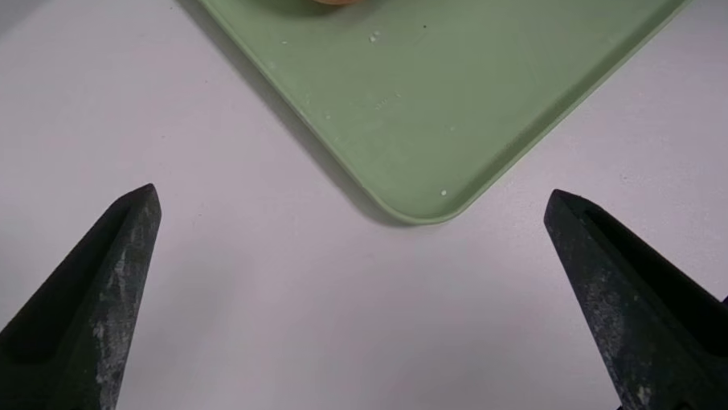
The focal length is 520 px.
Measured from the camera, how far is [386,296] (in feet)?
0.901

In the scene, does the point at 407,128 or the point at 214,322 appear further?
the point at 407,128

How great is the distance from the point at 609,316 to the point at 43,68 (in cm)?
27.4

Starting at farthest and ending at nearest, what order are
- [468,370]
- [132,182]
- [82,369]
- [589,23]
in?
[589,23] > [468,370] > [132,182] > [82,369]

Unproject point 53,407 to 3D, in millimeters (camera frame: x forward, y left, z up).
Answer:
(64, 41, -27)

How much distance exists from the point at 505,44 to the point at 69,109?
0.779 ft

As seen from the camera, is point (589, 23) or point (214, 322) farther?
point (589, 23)

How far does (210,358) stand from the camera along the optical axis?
0.832 ft

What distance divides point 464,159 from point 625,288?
0.197m

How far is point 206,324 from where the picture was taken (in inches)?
10.04

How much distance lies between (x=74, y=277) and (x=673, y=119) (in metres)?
0.332

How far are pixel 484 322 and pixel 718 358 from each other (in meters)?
0.208

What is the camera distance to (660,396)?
8.7 cm

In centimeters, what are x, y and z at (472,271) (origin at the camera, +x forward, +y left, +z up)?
(28.5, -5.8, -3.6)

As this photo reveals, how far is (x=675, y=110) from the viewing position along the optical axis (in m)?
0.319

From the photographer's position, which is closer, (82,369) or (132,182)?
(82,369)

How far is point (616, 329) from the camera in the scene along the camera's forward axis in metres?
0.100

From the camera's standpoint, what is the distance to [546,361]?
288 millimetres

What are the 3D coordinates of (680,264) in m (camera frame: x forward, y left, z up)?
(0.310, -0.178, -0.034)

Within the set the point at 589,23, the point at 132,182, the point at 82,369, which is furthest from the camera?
the point at 589,23

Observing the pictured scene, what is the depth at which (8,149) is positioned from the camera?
0.801 feet

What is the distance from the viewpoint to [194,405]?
0.250 m

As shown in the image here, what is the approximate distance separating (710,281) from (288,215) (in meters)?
0.243
